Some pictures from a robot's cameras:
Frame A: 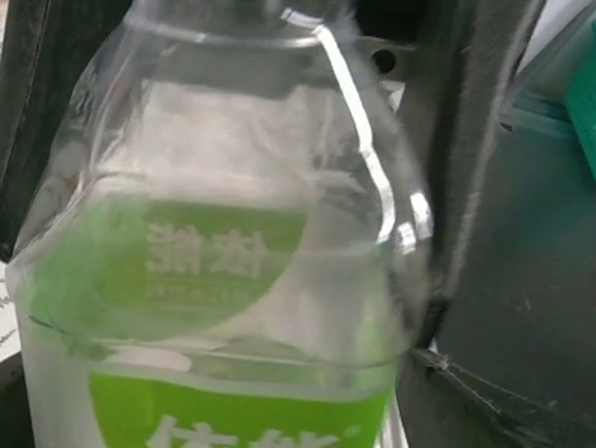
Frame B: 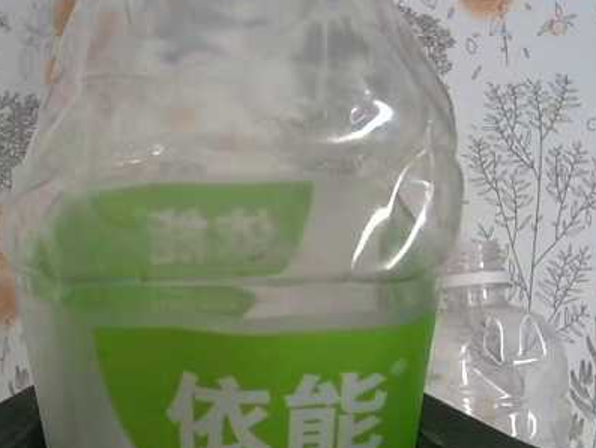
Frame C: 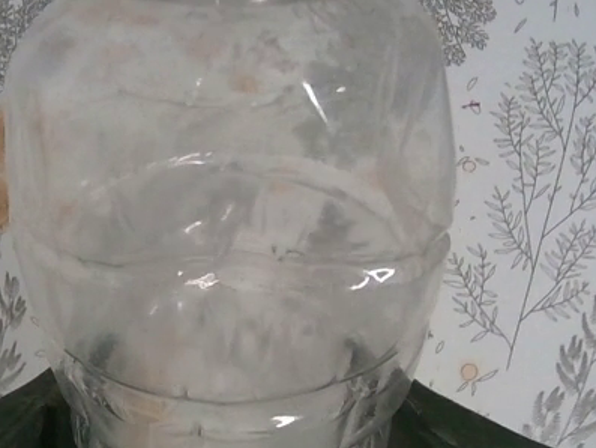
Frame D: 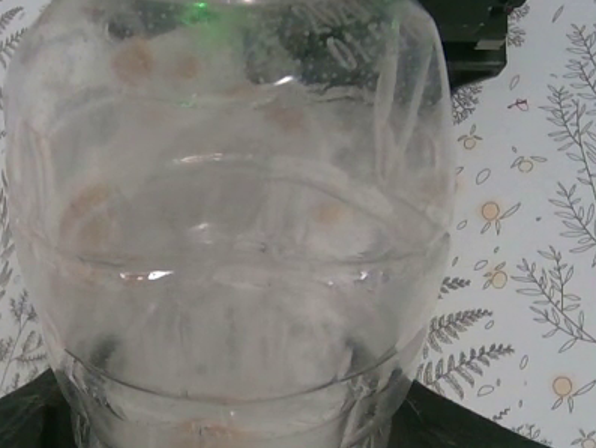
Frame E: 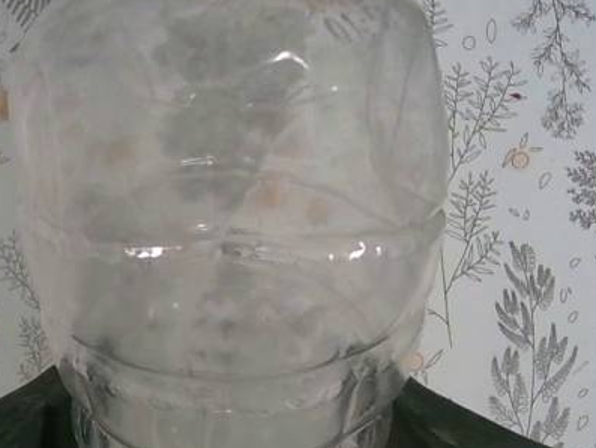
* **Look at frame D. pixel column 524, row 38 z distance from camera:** 312 mm
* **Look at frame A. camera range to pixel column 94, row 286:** 72 mm
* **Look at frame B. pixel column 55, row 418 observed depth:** 70 mm
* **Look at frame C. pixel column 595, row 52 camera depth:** 319 mm
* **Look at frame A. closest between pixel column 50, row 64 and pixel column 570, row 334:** Pixel column 50, row 64
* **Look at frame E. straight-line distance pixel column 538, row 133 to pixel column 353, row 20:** 105 mm
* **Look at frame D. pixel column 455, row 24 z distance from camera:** 217 mm
